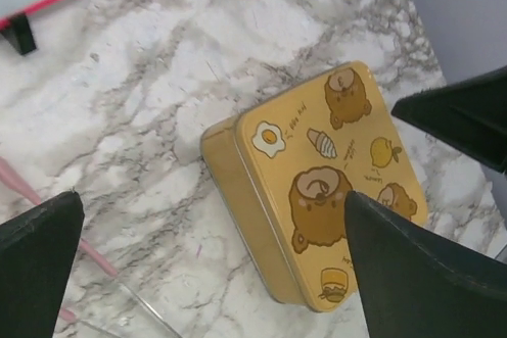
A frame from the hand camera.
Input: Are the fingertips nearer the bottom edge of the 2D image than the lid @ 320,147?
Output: Yes.
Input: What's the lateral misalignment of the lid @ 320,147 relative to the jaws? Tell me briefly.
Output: About 8.5 cm to the right.
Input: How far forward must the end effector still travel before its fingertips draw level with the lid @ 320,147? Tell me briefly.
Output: Around 16.8 cm to go.
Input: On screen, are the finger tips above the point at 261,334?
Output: Yes.
